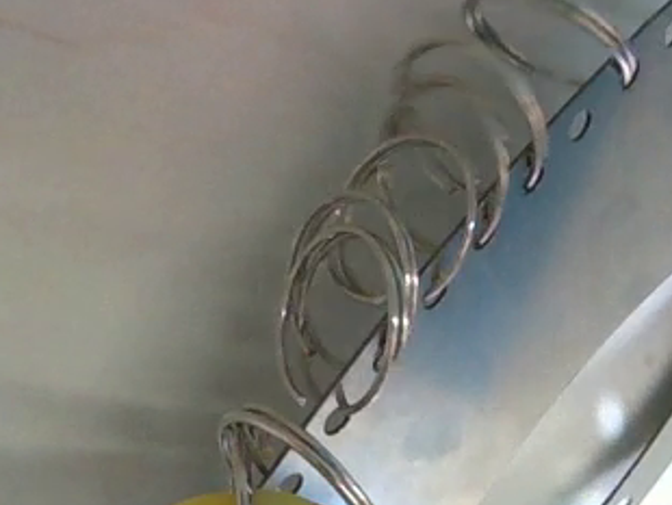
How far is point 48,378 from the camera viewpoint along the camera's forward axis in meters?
0.122

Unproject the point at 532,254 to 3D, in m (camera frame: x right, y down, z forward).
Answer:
(0.030, 0.000, 0.135)

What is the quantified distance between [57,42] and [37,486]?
6.9 cm

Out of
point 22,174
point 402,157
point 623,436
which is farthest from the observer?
point 623,436

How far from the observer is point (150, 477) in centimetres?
13.8

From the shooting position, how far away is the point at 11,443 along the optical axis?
0.124 m

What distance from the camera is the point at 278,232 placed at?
0.131 m

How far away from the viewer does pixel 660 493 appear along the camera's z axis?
20.4cm

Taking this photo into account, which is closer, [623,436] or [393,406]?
[393,406]

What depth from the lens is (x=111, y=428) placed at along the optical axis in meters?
0.131

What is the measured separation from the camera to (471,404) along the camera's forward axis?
0.138m

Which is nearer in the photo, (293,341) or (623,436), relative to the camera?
(293,341)

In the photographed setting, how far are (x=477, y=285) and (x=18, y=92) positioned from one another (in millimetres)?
72

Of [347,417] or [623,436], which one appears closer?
[347,417]

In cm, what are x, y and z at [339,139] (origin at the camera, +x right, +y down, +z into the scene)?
(0.0, -1.7, 13.0)

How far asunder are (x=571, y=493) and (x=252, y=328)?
0.270 feet

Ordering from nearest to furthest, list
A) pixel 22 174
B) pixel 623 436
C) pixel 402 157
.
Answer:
pixel 22 174 < pixel 402 157 < pixel 623 436

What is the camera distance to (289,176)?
0.128 m

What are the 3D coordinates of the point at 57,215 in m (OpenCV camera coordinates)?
(-0.038, -0.005, 0.114)

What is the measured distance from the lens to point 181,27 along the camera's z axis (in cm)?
11.2

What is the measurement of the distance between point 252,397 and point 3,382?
4.1 centimetres

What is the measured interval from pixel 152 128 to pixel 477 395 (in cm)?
6.6

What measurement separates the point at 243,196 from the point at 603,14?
0.068 metres
